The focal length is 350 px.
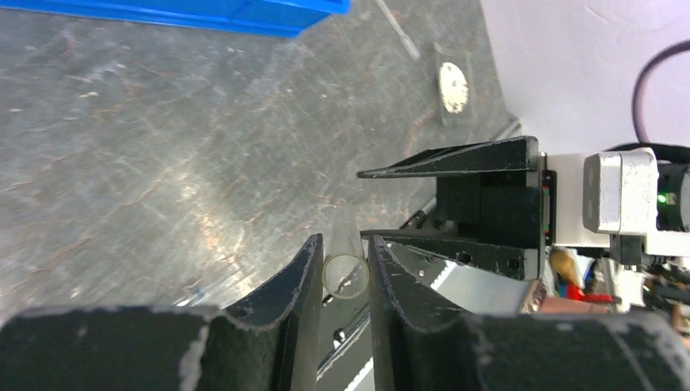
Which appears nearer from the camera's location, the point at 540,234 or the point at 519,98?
the point at 540,234

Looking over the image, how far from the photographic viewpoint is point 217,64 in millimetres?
330

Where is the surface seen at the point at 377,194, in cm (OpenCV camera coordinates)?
(3.7, -0.3, 47.6)

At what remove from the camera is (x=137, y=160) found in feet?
0.946

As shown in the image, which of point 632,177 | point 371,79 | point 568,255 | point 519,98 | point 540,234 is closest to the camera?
point 632,177

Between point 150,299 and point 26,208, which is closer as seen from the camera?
point 26,208

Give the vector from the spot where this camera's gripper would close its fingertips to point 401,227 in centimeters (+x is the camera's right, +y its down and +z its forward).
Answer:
(7.6, 2.6, 36.0)

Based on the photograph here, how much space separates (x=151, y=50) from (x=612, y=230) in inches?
13.82

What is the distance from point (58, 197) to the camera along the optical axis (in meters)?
0.255

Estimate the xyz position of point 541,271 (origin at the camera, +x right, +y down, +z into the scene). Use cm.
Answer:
(12.2, 4.8, 22.3)

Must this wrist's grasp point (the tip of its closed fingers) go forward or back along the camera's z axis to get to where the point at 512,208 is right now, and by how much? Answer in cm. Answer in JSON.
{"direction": "forward", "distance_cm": 8.3}

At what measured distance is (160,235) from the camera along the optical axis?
0.301 metres

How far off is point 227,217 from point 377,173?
0.162m

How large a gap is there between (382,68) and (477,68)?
0.846 feet

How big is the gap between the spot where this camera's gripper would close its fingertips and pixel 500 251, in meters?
0.128

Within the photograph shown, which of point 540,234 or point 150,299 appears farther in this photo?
point 150,299

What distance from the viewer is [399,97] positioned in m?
0.500

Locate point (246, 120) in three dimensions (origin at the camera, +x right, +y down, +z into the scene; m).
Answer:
(-0.103, -0.076, 0.351)

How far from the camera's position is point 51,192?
0.253 metres

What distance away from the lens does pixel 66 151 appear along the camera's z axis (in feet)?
0.847

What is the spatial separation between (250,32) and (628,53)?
0.600m

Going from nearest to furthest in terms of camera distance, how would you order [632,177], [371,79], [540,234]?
1. [632,177]
2. [540,234]
3. [371,79]

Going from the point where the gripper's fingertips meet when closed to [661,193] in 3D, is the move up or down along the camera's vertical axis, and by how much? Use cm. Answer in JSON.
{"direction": "up", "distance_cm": 2.0}

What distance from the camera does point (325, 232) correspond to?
0.418 m

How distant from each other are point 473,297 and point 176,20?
611 millimetres

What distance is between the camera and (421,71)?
531 millimetres

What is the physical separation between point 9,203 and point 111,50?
13.3cm
